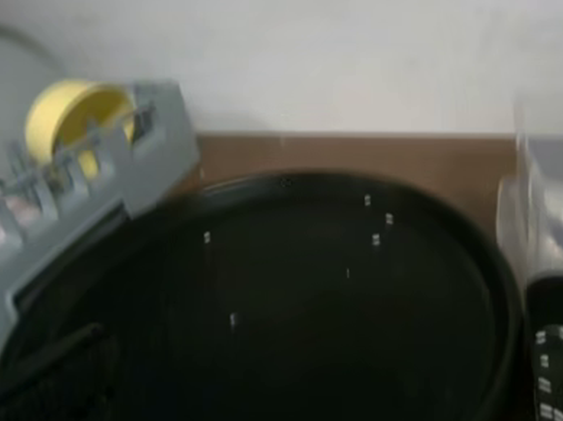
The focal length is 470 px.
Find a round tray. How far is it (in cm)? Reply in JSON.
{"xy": [301, 297], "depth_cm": 36.1}
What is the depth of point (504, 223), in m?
0.415
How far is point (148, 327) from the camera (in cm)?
34.8
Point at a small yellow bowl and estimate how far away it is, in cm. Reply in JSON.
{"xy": [75, 101], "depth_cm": 46.1}
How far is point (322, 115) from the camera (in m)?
0.647
